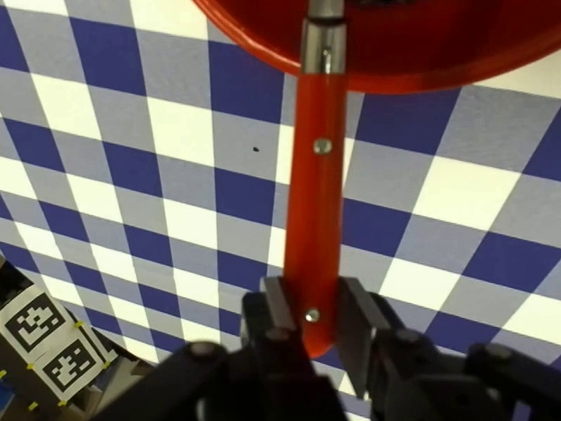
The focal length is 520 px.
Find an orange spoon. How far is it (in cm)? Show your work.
Position in the image: (318, 183)
Edges: (290, 176), (342, 179)
Size in the image = √((342 - 290)² + (179 - 176)²) = 52 px
Physical size ≈ 1.6 cm
Distance from the camera = focal length × physical size / size in the image = 520 × 1.6 / 52 = 16.0 cm
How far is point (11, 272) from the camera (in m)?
1.973
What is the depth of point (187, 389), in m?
0.105
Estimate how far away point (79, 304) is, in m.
0.589
